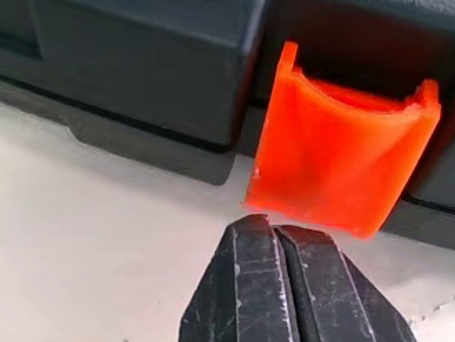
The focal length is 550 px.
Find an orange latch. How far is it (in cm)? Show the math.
Pixel: (341, 156)
Edge pixels: (264, 123), (417, 164)
Apparent span = sqrt((417 - 264)^2 + (164 - 123)^2) = 158 px
True span ≈ 2.7 cm
Distance from the camera = focal length * true span / apparent span = 550 * 2.7 / 158 = 9.4 cm
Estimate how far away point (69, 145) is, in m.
0.14
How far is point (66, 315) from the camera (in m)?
0.12
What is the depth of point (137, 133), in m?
0.11
